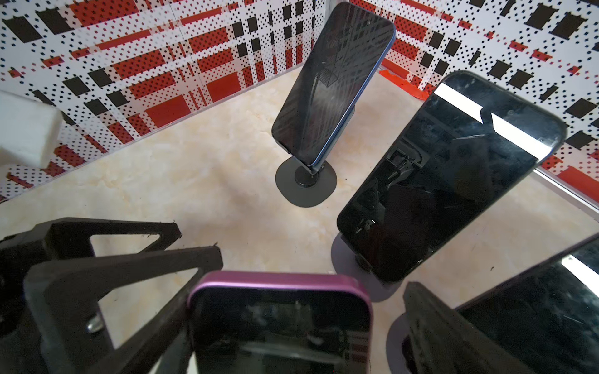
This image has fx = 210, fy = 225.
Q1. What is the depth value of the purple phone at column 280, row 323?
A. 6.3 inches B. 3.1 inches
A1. B

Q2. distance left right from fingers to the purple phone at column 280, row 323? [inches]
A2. 0.3 inches to the left

